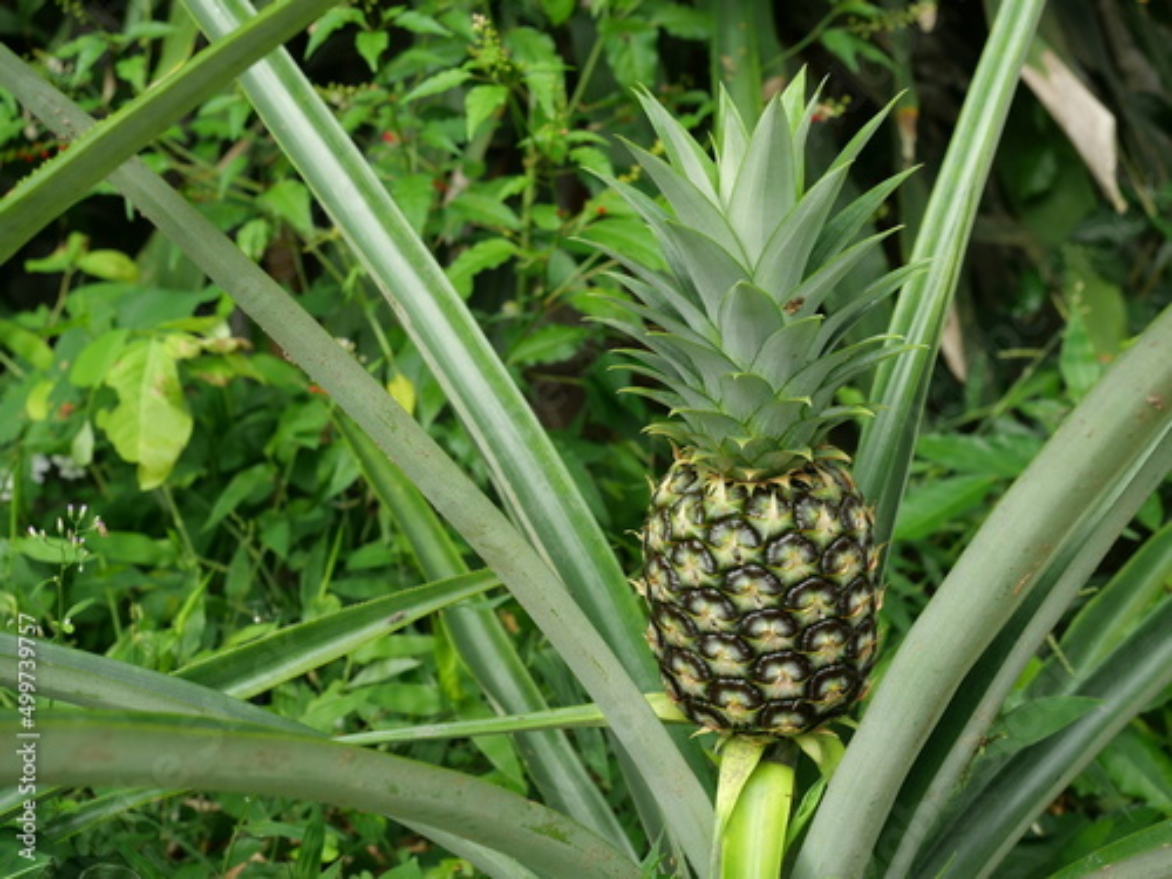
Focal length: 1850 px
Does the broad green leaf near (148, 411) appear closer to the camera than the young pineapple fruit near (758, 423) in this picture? Nope.
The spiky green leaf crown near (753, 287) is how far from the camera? The depth is 85.8 cm.
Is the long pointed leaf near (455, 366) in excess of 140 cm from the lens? Nope.
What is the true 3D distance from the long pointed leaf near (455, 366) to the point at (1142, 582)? 38.4 cm or so.
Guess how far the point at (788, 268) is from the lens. Approximately 88.8 cm.
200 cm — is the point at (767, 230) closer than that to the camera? Yep.
